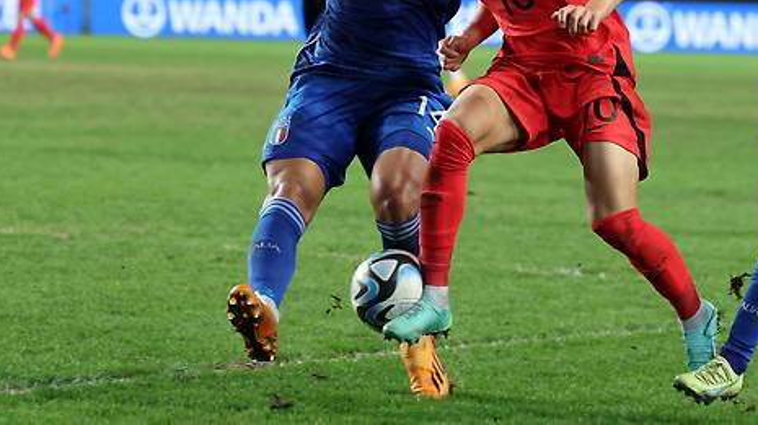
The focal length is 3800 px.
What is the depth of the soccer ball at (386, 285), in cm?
1275.0
